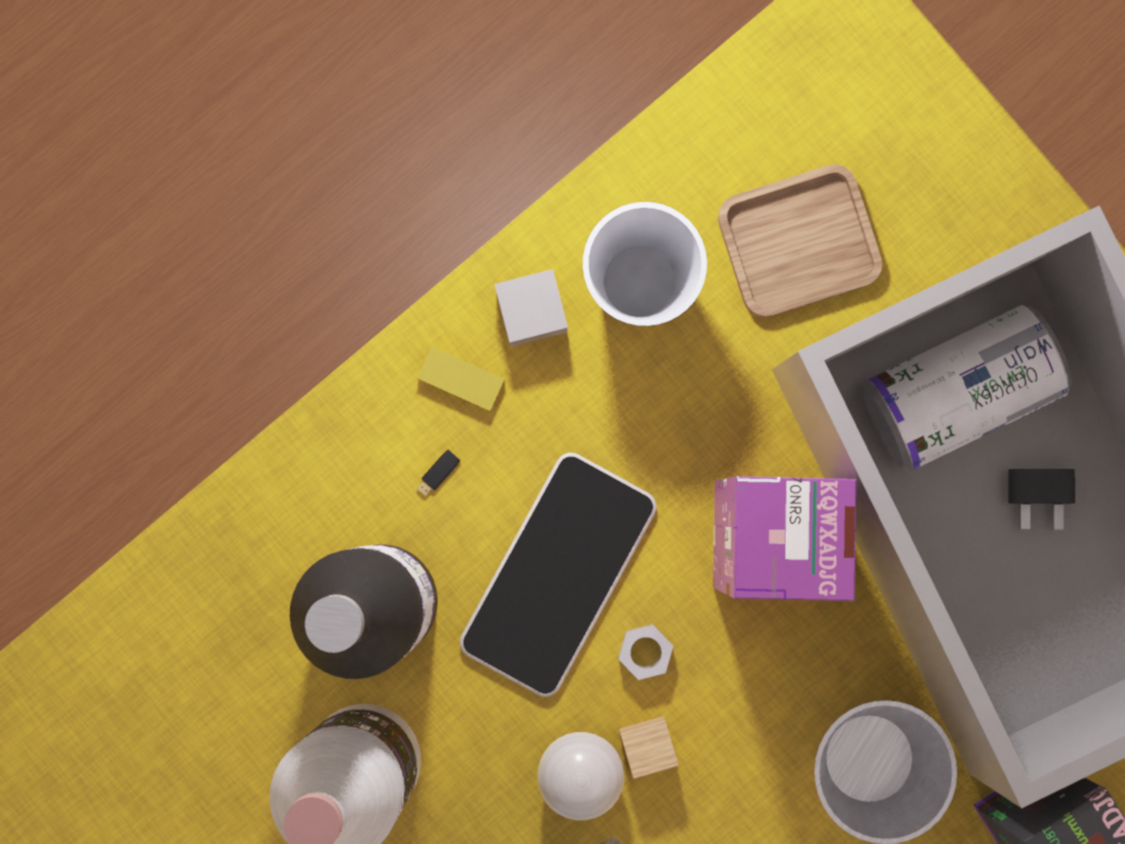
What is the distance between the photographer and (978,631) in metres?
1.463

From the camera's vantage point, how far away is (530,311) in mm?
1436

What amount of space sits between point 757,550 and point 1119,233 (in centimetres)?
123.3

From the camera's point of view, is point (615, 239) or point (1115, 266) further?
point (615, 239)

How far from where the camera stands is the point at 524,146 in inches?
93.73

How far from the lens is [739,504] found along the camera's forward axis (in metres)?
1.280

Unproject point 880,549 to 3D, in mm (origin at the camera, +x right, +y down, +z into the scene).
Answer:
(198, 79, 1361)

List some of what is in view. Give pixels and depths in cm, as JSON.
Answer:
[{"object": "plug", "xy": [438, 472], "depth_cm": 146.6}]

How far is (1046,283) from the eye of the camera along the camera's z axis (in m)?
1.460

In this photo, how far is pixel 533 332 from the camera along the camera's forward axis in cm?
143.5

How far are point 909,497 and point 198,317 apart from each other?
1.115m

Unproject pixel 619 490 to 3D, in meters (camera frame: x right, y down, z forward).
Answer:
(0.038, 0.046, 1.462)

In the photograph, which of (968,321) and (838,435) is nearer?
(838,435)

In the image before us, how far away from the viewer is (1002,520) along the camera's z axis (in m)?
1.466

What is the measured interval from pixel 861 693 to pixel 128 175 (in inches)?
48.07

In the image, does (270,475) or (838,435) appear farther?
(270,475)

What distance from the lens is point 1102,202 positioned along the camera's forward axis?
93.58 inches

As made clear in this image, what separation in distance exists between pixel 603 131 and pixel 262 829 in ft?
3.669
